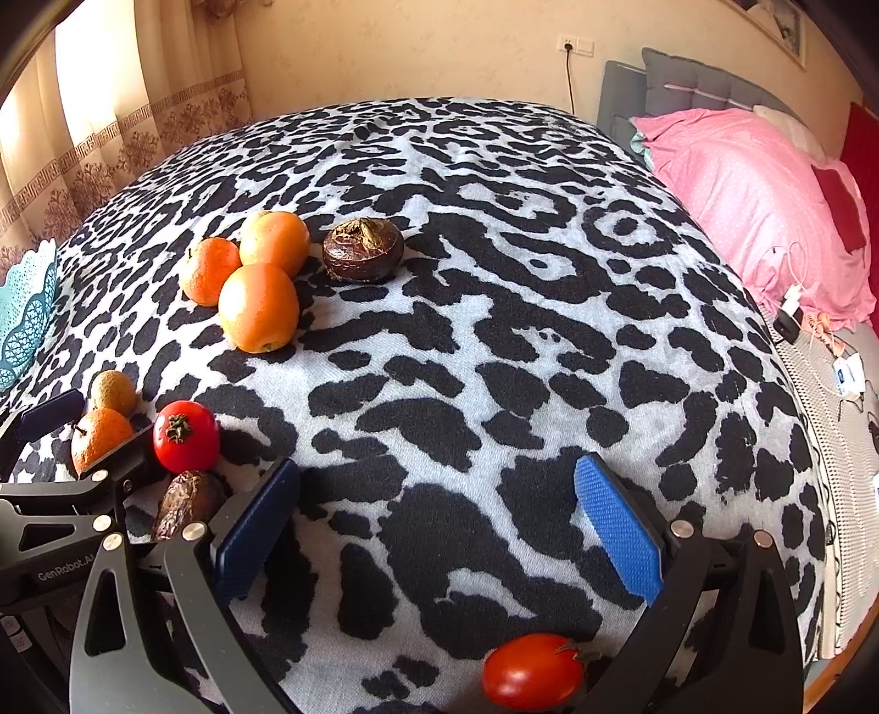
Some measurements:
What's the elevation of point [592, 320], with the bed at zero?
It's 0.00m up.
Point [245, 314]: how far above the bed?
It's 0.02m up.
